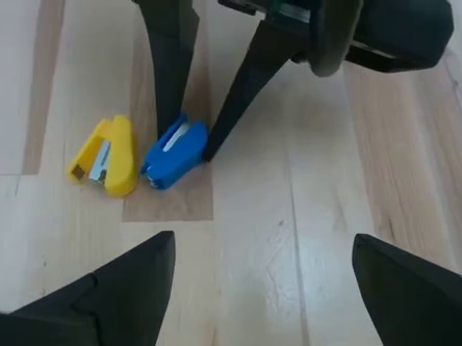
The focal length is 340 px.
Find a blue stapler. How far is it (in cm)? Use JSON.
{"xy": [174, 155], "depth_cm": 16.8}
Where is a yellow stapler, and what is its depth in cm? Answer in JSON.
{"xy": [104, 162], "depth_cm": 16.6}
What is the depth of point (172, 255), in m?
0.102
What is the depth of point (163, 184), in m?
0.170
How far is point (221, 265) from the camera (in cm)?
16.9
